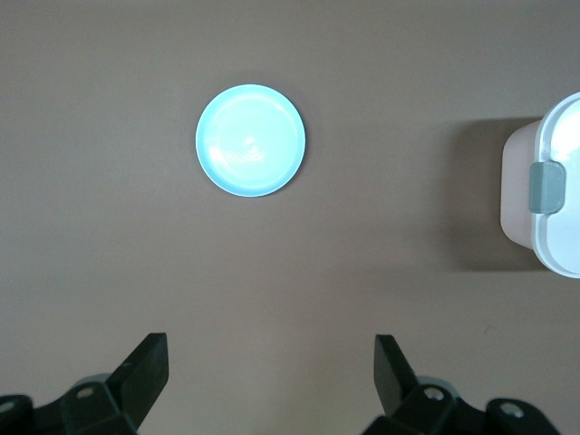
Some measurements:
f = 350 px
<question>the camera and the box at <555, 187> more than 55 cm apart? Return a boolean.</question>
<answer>False</answer>
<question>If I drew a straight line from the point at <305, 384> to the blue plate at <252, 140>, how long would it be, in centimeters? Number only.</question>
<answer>45.1</answer>
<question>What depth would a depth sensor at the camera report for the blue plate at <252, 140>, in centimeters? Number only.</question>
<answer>59.9</answer>
